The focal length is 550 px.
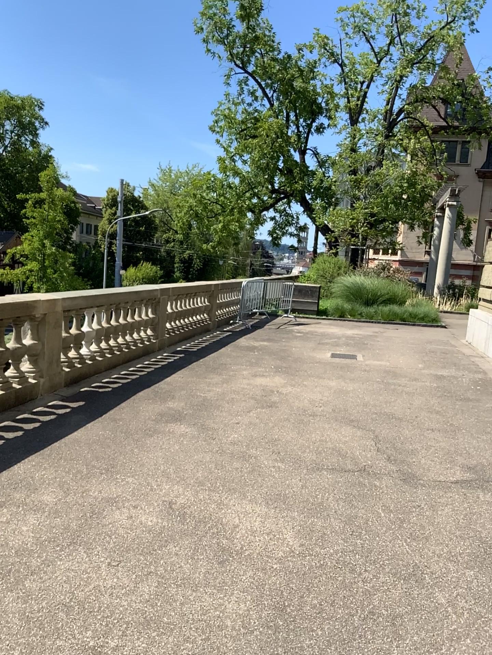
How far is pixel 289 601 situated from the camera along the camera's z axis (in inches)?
98.1

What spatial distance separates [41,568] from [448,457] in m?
2.98

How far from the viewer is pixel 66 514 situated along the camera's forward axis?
3.26m

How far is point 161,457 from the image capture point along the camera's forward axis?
4.25 metres

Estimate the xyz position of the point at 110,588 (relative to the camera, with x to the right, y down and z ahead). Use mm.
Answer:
(-631, 1257, 2562)

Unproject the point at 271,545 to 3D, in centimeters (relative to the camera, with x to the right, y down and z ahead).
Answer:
(15, 123, 300)

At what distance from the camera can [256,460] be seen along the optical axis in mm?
4309

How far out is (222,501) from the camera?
11.7ft

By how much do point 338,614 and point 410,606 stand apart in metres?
0.36

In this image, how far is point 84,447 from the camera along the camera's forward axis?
4238 mm

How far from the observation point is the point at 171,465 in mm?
4137

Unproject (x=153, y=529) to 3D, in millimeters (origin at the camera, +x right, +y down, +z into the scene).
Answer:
(-527, 1210, 3160)

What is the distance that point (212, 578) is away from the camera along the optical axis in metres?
2.67

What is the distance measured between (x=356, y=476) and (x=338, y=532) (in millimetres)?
825

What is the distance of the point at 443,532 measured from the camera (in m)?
3.17
